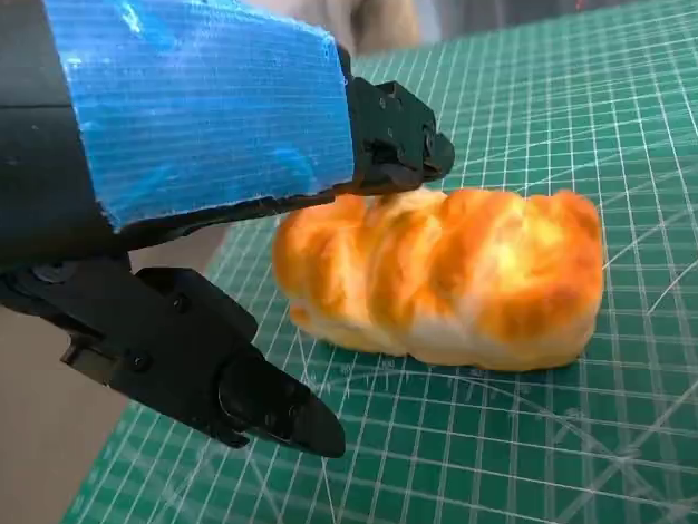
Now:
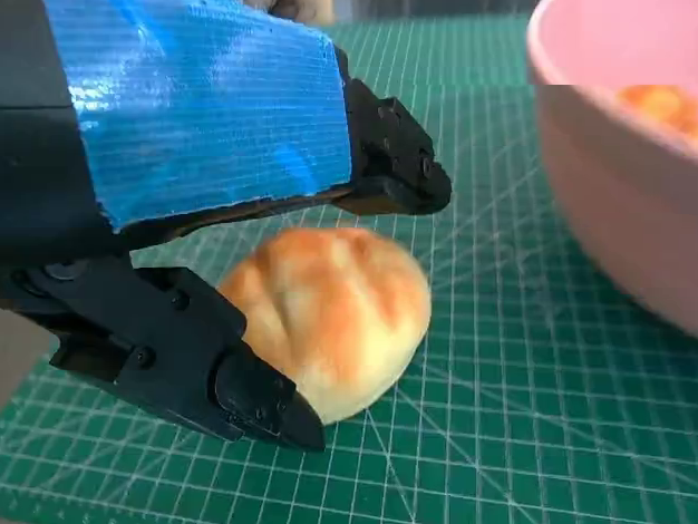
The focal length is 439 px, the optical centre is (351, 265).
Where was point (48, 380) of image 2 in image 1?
out of view
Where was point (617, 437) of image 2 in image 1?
out of view
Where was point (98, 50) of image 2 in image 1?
moved
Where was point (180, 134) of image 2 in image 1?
on the gripper
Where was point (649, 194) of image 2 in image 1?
out of view
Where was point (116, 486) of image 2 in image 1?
out of view
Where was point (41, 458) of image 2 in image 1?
out of view
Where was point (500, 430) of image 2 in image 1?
out of view
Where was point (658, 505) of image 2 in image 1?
out of view
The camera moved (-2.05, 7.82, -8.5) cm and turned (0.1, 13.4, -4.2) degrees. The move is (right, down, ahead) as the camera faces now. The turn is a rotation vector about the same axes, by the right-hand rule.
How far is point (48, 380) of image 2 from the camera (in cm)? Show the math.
Same point in image 1: out of view, so can't triangulate
Depth ~ 17.8 cm
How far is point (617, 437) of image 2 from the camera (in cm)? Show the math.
Same point in image 1: out of view, so can't triangulate
Depth ~ 14.1 cm
